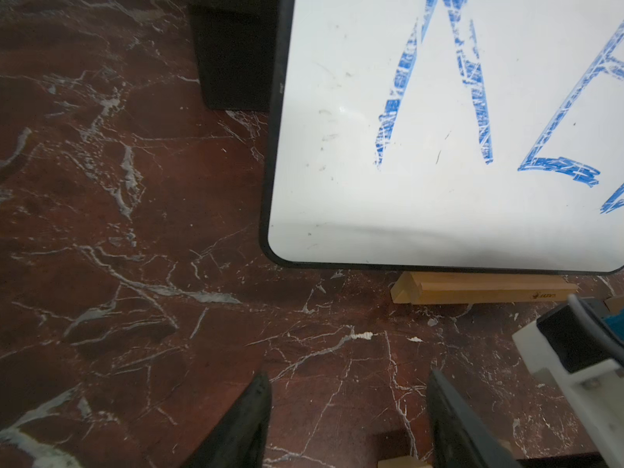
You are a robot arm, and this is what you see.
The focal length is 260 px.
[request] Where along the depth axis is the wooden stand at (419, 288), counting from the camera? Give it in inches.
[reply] 8.1 in.
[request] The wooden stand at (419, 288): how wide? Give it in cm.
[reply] 2.4 cm.
